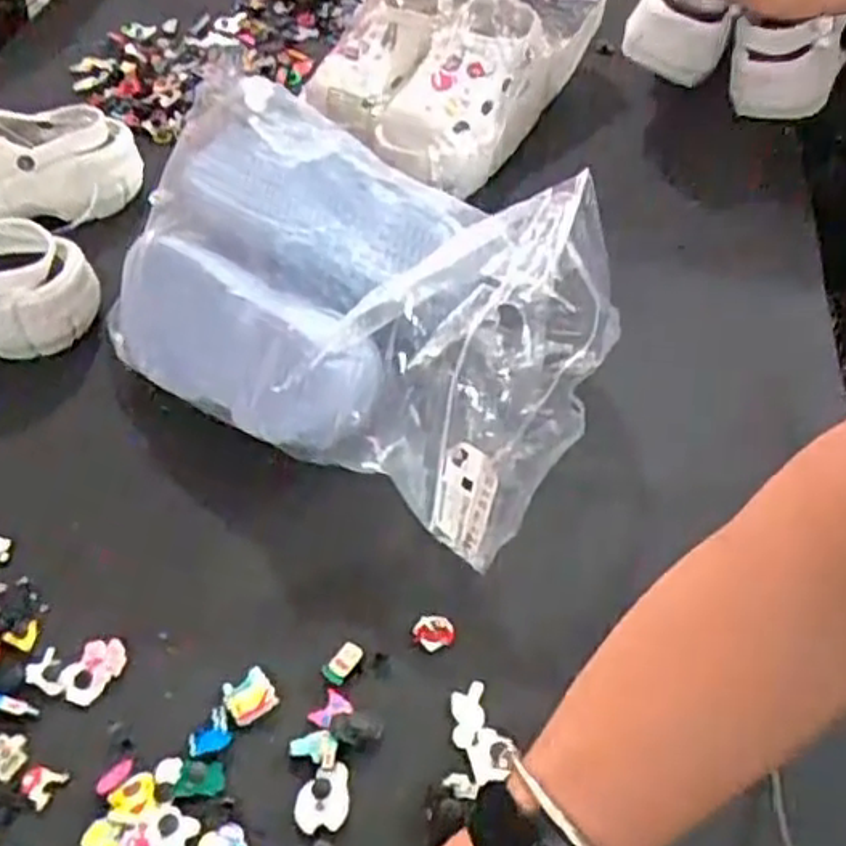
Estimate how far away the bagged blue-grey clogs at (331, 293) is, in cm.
70.1
